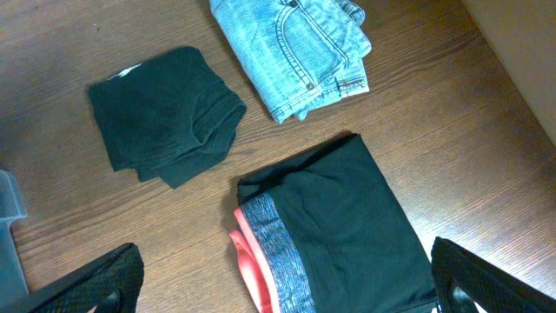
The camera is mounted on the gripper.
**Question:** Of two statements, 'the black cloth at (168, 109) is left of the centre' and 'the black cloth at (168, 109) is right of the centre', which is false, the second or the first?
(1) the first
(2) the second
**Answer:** 2

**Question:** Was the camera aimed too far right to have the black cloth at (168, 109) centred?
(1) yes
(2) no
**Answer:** 1

